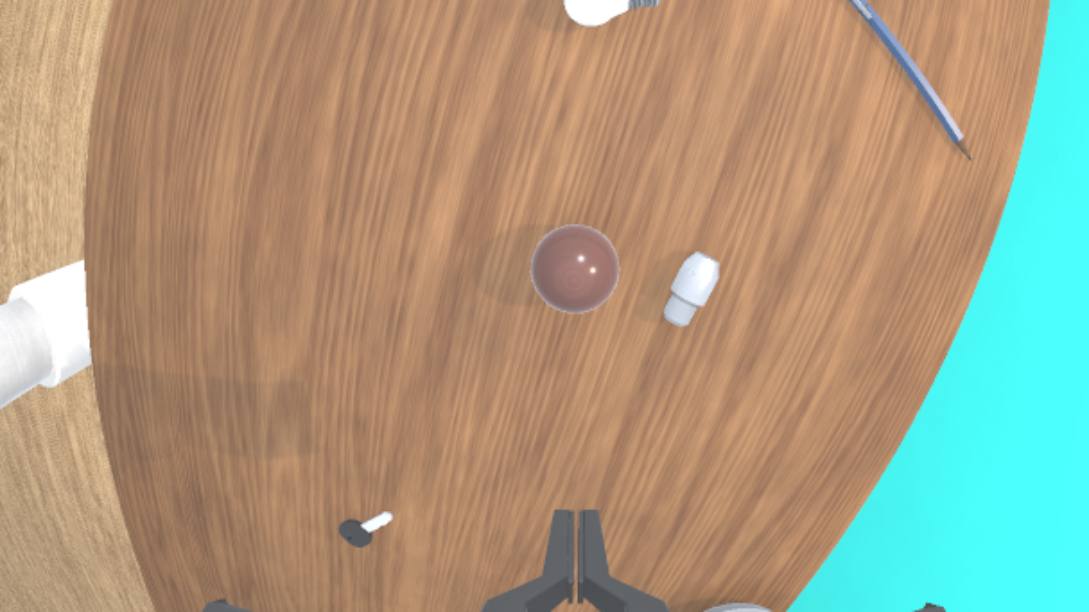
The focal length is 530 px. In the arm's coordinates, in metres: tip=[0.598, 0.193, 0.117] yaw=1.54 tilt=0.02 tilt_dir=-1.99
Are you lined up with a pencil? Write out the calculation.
Pencil: pixel (897, 52)
Going straight down, the gripper lands at: (581, 337)
Gap right in the picture ≈ 0.159 m
Gap up in the picture ≈ 0.155 m
Picture right, in the arm's axes = (cos(yaw), sin(yaw)) = (cos(1.54), sin(1.54)) = (0.031, 1.000)
Picture up, in the arm's axes = (-sin(yaw), cos(yaw)) = (-1.000, 0.031)
Move = gap right × picture right + gap up × picture up = 0.159 × (0.031, 1.000) + 0.155 × (-1.000, 0.031) = (-0.150, 0.164) m
Target = tip + move = (0.598, 0.193) + (-0.150, 0.164) = (0.448, 0.357) m
Length of the move = √((-0.150)² + 0.164²) = 0.222 m
Lined up (within 0.02 m)? 0.222 ≥ 0.02, so no
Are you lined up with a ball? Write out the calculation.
Ball: pixel (574, 268)
Going straight down, the gripper lands at: (581, 337)
Gap right in the picture ≈ -0.002 m
Gap up in the picture ≈ 0.047 m
Picture right, in the arm's axes = (cos(yaw), sin(yaw)) = (cos(1.54), sin(1.54)) = (0.031, 1.000)
Picture up, in the arm's axes = (-sin(yaw), cos(yaw)) = (-1.000, 0.031)
Move = gap right × picture right + gap up × picture up = -0.002 × (0.031, 1.000) + 0.047 × (-1.000, 0.031) = (-0.047, -0.001) m
Target = tip + move = (0.598, 0.193) + (-0.047, -0.001) = (0.551, 0.192) m
Length of the move = √((-0.047)² + (-0.001)²) = 0.047 m
Lined up (within 0.02 m)? 0.047 ≥ 0.02, so no
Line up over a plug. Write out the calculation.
Plug: pixel (691, 288)
Going straight down, the gripper lands at: (581, 337)
Gap right in the picture ≈ 0.051 m
Gap up in the picture ≈ 0.033 m
Picture right, in the arm's axes = (cos(yaw), sin(yaw)) = (cos(1.54), sin(1.54)) = (0.031, 1.000)
Picture up, in the arm's axes = (-sin(yaw), cos(yaw)) = (-1.000, 0.031)
Move = gap right × picture right + gap up × picture up = 0.051 × (0.031, 1.000) + 0.033 × (-1.000, 0.031) = (-0.031, 0.052) m
Target = tip + move = (0.598, 0.193) + (-0.031, 0.052) = (0.567, 0.245) m
Length of the move = √((-0.031)² + 0.052²) = 0.061 m
Lined up before the move (within 0.02 m)? 0.061 ≥ 0.02, so no
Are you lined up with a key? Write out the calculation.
Key: pixel (363, 530)
Going straight down, the gripper lands at: (581, 337)
Gap right in the picture ≈ -0.145 m
Gap up in the picture ≈ -0.144 m
Picture right, in the arm's axes = (cos(yaw), sin(yaw)) = (cos(1.54), sin(1.54)) = (0.031, 1.000)
Picture up, in the arm's axes = (-sin(yaw), cos(yaw)) = (-1.000, 0.031)
Move = gap right × picture right + gap up × picture up = -0.145 × (0.031, 1.000) + (-0.144) × (-1.000, 0.031) = (0.140, -0.149) m
Target = tip + move = (0.598, 0.193) + (0.140, -0.149) = (0.738, 0.044) m
Length of the move = √(0.140² + (-0.149)²) = 0.204 m
Lined up (within 0.02 m)? 0.204 ≥ 0.02, so no
